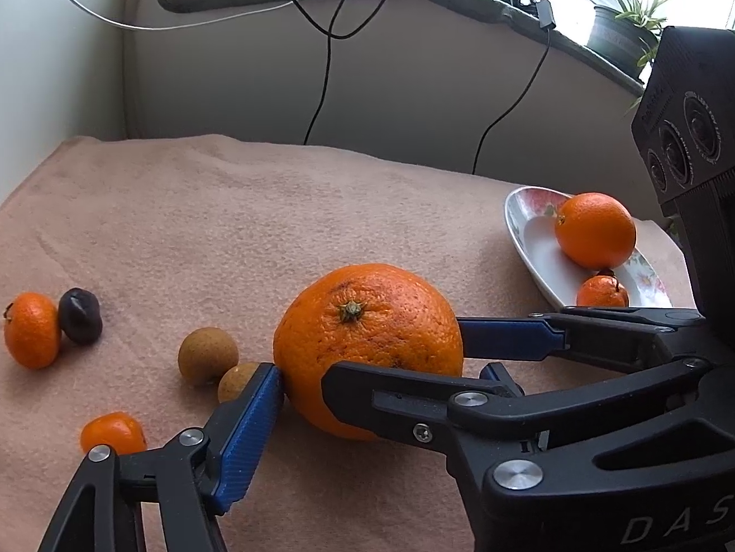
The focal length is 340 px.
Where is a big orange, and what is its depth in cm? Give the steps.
Pixel: (383, 316)
Opposite edges: (290, 400), (438, 291)
Size in pixels = √((438 − 290)² + (400 − 291)²) = 184 px
Physical size ≈ 6.4 cm
Distance = focal length × physical size / size in pixels = 340 × 6.4 / 184 = 11.8 cm
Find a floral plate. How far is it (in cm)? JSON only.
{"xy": [532, 207], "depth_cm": 26.4}
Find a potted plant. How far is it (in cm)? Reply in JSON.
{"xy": [625, 36], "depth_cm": 36.5}
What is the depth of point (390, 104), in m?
0.385
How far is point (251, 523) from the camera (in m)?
0.095
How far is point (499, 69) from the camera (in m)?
0.367
